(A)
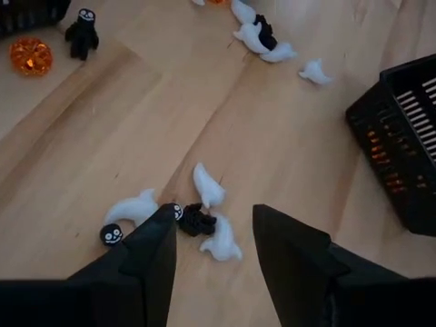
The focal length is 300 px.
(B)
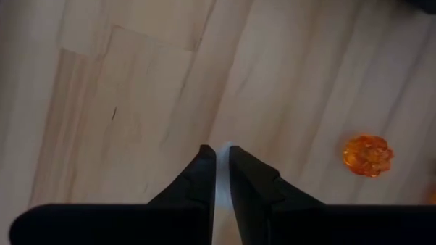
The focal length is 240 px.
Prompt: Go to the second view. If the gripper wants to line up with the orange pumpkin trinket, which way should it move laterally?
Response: Right

